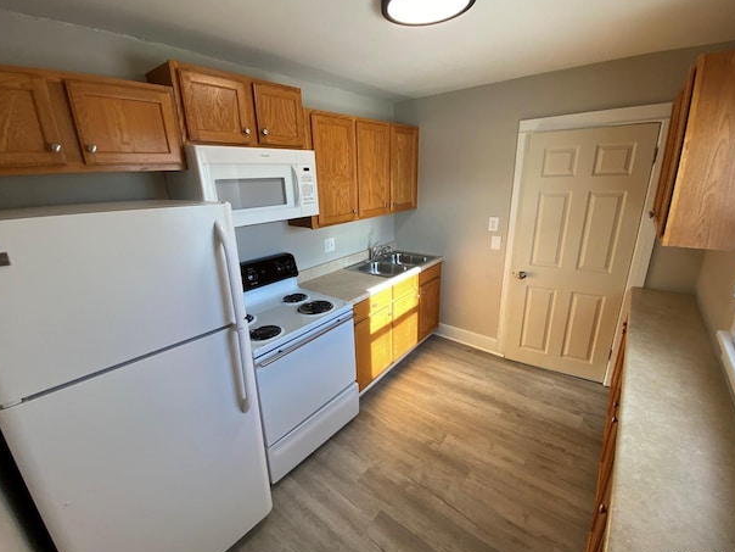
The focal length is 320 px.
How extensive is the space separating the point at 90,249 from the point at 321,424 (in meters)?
1.60

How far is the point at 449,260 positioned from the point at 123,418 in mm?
2789

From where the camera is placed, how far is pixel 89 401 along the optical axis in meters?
0.99

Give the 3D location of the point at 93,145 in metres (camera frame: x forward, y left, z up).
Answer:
(1.24, 1.11, 0.52)

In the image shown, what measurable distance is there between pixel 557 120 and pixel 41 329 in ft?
10.1

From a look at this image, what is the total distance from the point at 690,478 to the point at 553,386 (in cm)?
187

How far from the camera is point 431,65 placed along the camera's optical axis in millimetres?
2086

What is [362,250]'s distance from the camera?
3126mm

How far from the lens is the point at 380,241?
3.33 m

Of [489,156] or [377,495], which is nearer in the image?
[377,495]

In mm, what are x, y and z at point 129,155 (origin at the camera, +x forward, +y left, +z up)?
(1336, 1030, 521)

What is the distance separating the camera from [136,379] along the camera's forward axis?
1.08m

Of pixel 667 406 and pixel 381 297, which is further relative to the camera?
pixel 381 297

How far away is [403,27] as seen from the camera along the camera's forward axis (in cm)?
152

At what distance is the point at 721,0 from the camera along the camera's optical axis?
1.37 meters

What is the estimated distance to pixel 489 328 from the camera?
3.12 m

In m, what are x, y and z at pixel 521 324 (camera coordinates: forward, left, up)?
(2.93, -1.40, -0.44)

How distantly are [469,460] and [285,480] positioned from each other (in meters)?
1.14

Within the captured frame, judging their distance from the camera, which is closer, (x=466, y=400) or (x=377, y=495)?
(x=377, y=495)

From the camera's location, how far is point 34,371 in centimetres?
89

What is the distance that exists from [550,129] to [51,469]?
3.27 metres

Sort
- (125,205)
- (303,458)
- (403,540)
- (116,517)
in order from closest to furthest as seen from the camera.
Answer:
(116,517), (125,205), (403,540), (303,458)

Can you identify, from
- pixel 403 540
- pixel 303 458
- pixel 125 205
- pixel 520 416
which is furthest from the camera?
pixel 520 416
